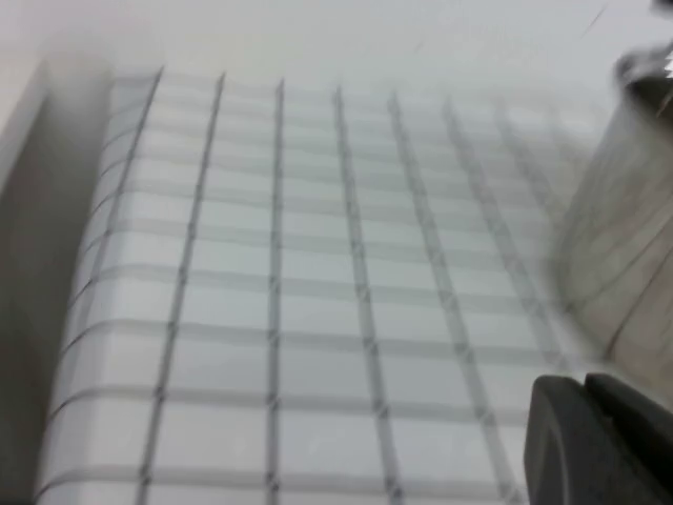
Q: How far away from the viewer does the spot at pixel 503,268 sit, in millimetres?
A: Approximately 365 mm.
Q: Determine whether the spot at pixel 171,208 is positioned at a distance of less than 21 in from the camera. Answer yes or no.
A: yes
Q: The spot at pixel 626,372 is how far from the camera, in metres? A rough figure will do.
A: About 0.31 m.
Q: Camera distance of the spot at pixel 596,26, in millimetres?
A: 520 mm.
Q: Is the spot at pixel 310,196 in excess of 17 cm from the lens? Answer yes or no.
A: yes
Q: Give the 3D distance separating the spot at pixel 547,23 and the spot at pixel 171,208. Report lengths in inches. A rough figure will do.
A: It's about 13 in.
